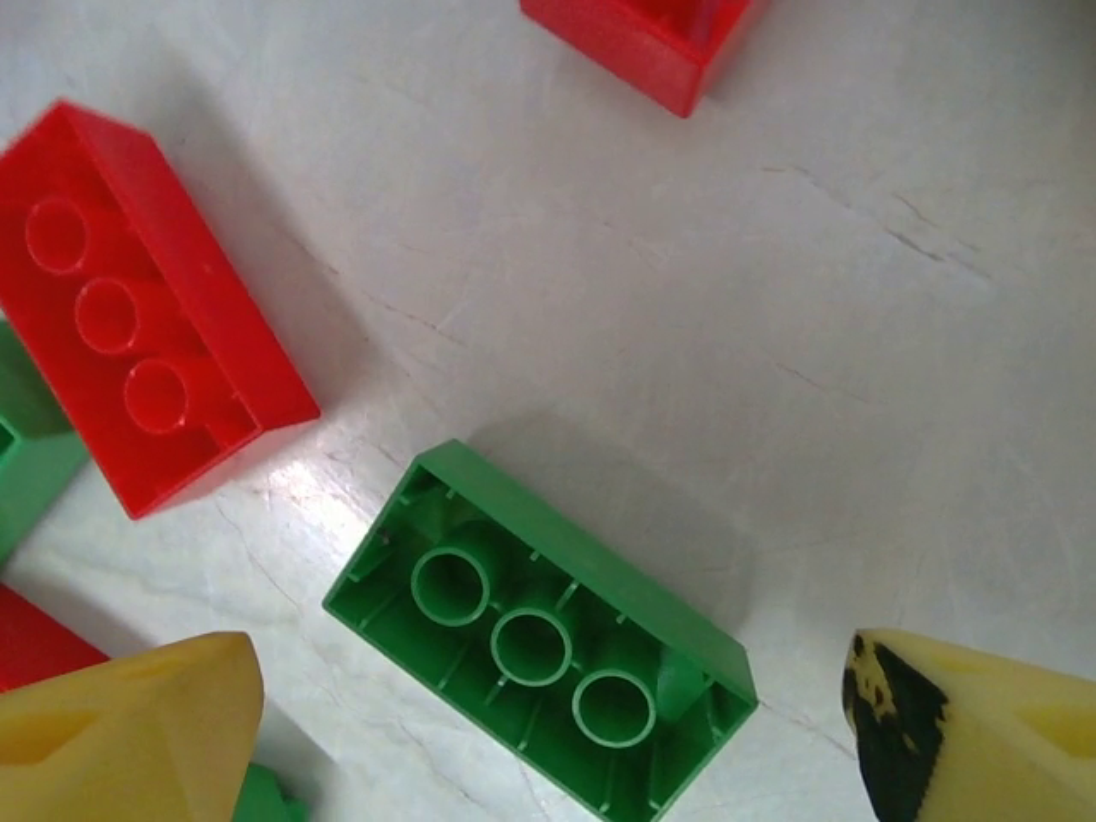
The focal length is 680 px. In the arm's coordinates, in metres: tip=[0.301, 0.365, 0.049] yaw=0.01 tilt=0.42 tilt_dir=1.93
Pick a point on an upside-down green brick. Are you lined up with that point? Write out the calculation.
Upside-down green brick: at (538, 643)
Where the gripper would land: (563, 628)
Gap right in the image ≈ -0.006 m
Gap up in the image ≈ -0.006 m
Image right, in the arm's axes = (cos(yaw), sin(yaw)) = (cos(0.01), sin(0.01)) = (1.000, 0.010)
Image up, in the arm's axes = (-sin(yaw), cos(yaw)) = (-0.010, 1.000)
Move = gap right × image right + gap up × image up = -0.006 × (1.000, 0.010) + (-0.006) × (-0.010, 1.000) = (-0.006, -0.006) m
New position = tip + move = (0.301, 0.365) + (-0.006, -0.006) = (0.295, 0.359) m
Distance to move = √((-0.006)² + (-0.006)²) = 0.008 m
Lined up (within 0.02 m)? 0.008 < 0.02, so yes
